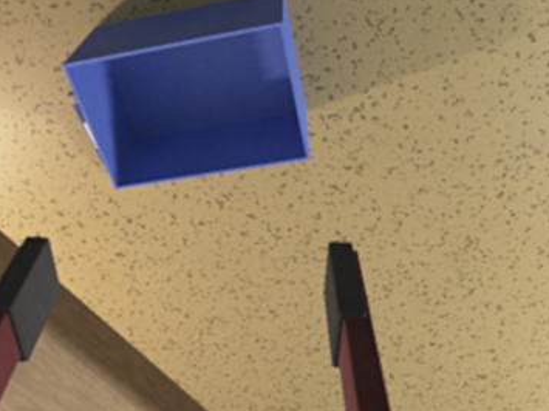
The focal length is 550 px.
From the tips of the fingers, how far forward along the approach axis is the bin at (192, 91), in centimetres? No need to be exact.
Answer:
36 cm
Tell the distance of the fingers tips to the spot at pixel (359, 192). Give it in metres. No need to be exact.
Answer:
0.45 m
